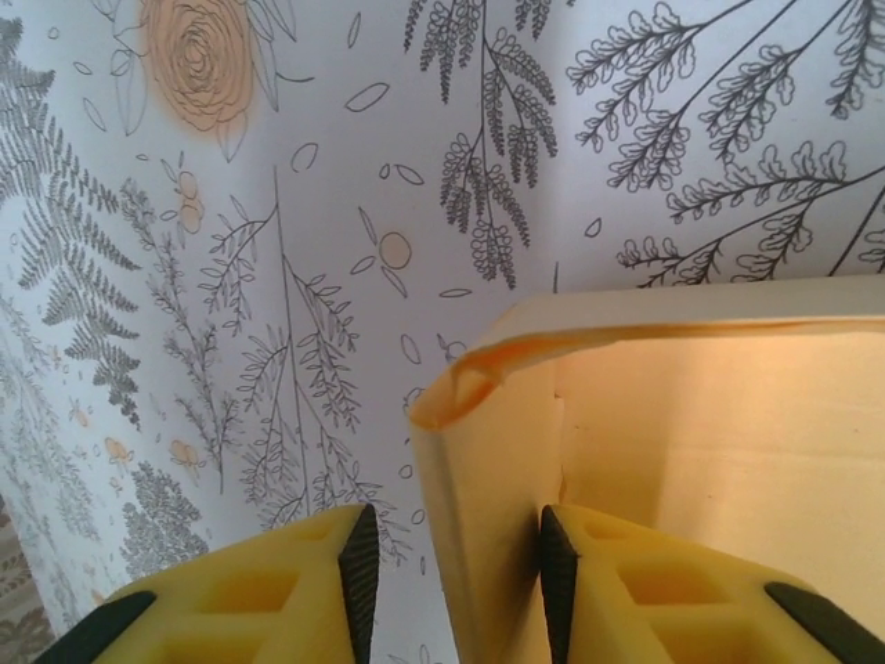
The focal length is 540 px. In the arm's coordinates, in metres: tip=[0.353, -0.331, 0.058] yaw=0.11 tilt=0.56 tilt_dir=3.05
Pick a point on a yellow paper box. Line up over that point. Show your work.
Yellow paper box: pixel (711, 415)
Where the gripper would land: (547, 426)
Gap right in the picture: about 0.034 m
Gap up in the picture: about 0.016 m
Picture right, in the arm's axes = (cos(yaw), sin(yaw)) = (cos(0.11), sin(0.11)) = (0.994, 0.110)
Picture up, in the arm's axes = (-sin(yaw), cos(yaw)) = (-0.110, 0.994)
Move = gap right * picture right + gap up * picture up = 0.034 * (0.994, 0.110) + 0.016 * (-0.110, 0.994) = (0.032, 0.020) m
New position = tip + move = (0.353, -0.331) + (0.032, 0.020) = (0.385, -0.311) m
Distance to move = sqrt(0.032^2 + 0.020^2) = 0.038 m
Lined up already (within 0.02 m)? 0.038 >= 0.02, so no
